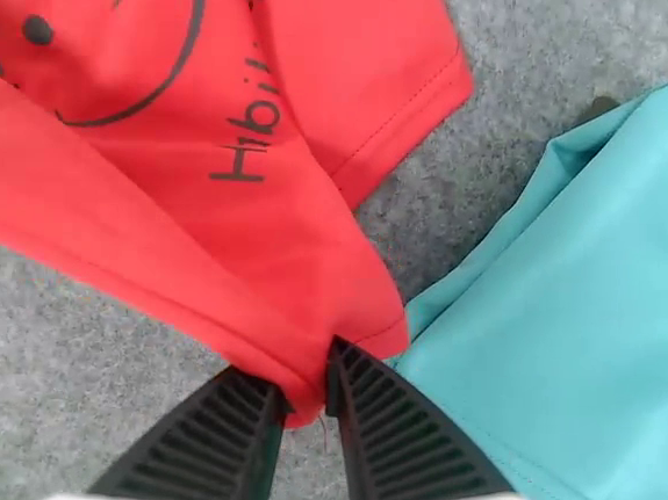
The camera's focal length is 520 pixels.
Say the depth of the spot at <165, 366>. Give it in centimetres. Approx. 21.0 centimetres
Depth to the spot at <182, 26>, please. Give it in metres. Approx. 0.182 metres
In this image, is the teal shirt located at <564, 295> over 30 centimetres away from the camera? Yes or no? No
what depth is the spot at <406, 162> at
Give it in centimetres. Approx. 22.1 centimetres
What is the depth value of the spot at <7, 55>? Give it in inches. Approx. 7.1 inches
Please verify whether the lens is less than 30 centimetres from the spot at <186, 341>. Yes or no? Yes
